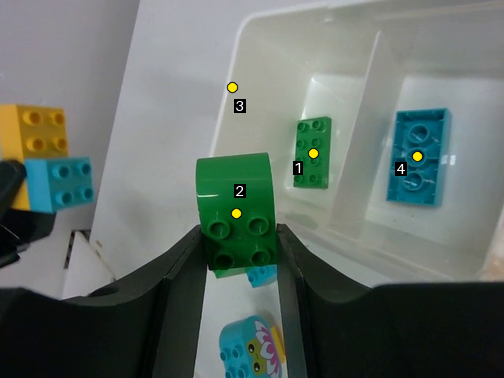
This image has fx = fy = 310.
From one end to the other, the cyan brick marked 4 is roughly 6.4 centimeters.
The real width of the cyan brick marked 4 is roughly 3.1 centimeters.
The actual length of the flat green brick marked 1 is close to 6.2 centimeters.
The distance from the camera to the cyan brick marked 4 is 21.1 centimeters.
